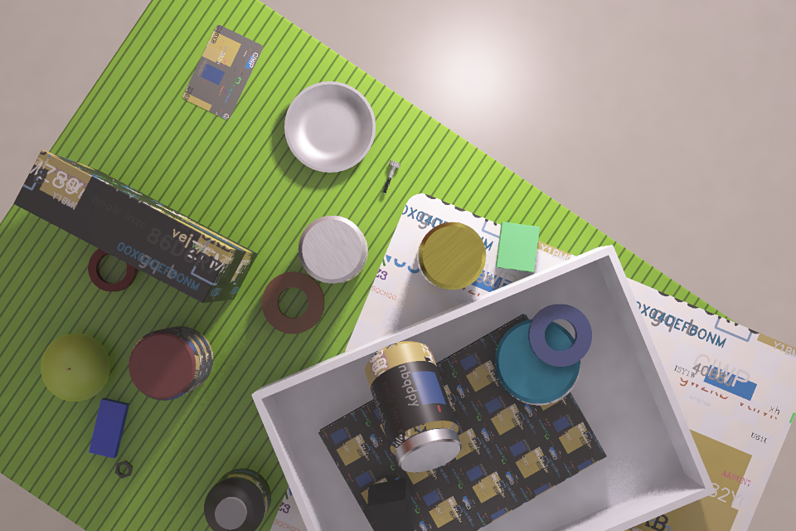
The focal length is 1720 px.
Could you estimate how far the can at (x=532, y=371) is from the camera? Tell me briefly. I'd estimate 1.71 m.
Pixel (x=390, y=376) is how far from the block at (x=109, y=427)? Tell me briefly. I'd say 0.32 m.
Give the depth of pixel (x=106, y=57) relative to the camera. Tell me briefly. Roughly 2.44 m.
How far into the scene is the block at (x=109, y=427), counting from the camera? Tell me briefly. Close to 1.77 m.
